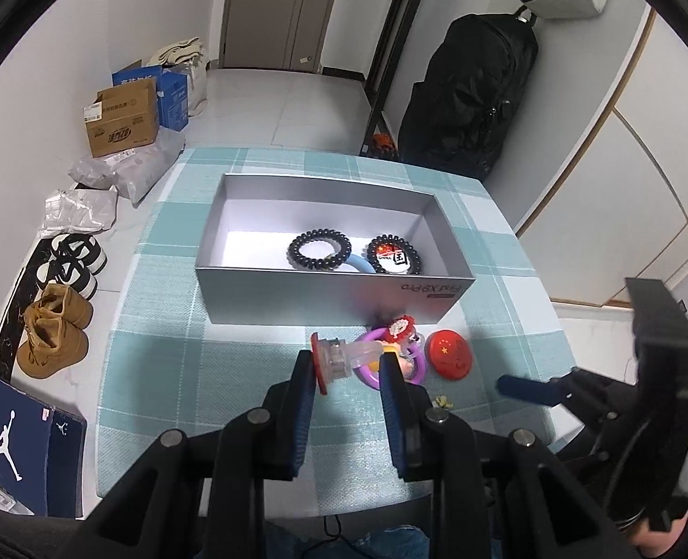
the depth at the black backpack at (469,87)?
roughly 0.410 m
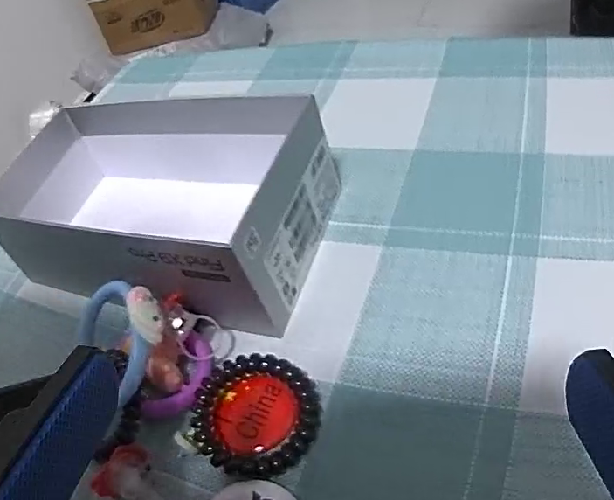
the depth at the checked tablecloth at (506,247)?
roughly 0.235 m
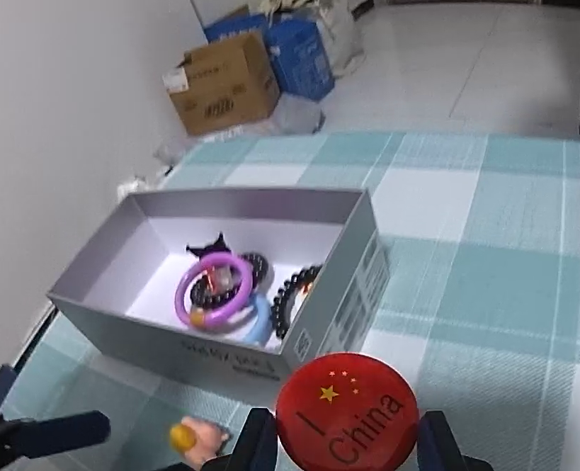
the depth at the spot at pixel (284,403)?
roughly 0.119 m
